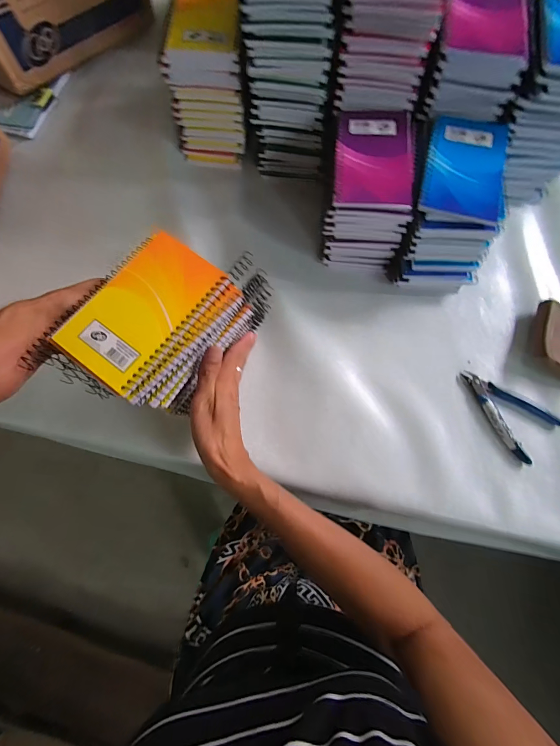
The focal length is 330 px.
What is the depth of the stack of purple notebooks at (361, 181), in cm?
41.2
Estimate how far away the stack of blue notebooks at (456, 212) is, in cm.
40.0
